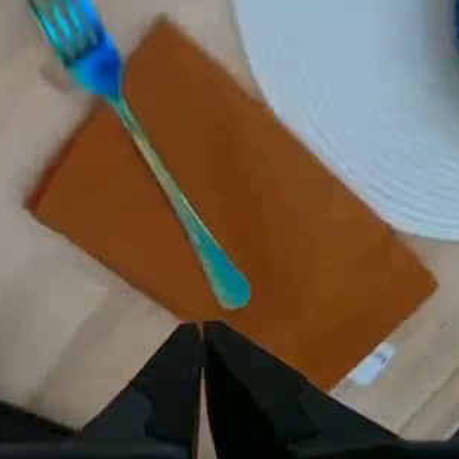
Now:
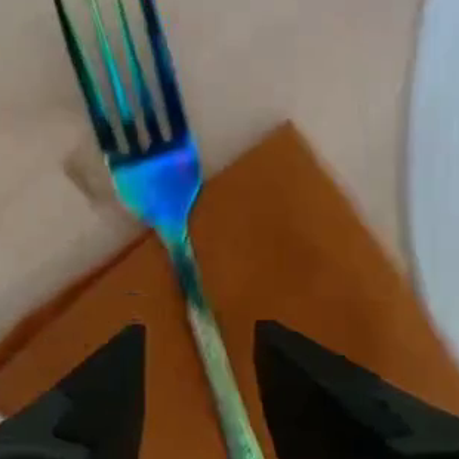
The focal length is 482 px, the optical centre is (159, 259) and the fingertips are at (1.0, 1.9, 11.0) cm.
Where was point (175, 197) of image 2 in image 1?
[109, 77]
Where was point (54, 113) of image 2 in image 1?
[24, 47]
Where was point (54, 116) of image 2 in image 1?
[24, 49]
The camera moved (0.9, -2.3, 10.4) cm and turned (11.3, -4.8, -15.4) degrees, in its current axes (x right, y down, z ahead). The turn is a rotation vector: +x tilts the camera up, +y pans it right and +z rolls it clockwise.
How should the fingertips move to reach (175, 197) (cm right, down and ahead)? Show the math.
In image 1: (109, 77)
Lens distortion: small
Corrected for the turn = (109, 77) rotated by (-11.3, 4.8, 15.4) degrees = (186, 177)
Parallax in y = 177 - 197 = -20 px
Pixels from centre = 177 - 259 = -82 px
Depth = (focal length * move down - pixels from centre * move ahead) / parallax = (482 * (-2.3) - (-82) * 10.4) / (-20) = (-1108.6 - (-852.8)) / (-20) = -255.8 / (-20) = 12.8 cm
Right of the camera = (x - centre x) * depth / focal length = (175 - 159) * 12.8 / 482 = 0.4 cm
Down from the camera = (y - centre y) * depth / focal length = (197 - 259) * 12.8 / 482 = -1.6 cm
Offset = (right, down, depth) - fingertips = (0.4, -1.6, 12.8) - (1.0, 1.9, 11.0) = (-0.6, -3.5, 1.8) cm
If I closed now, would that point be between the fingertips? no
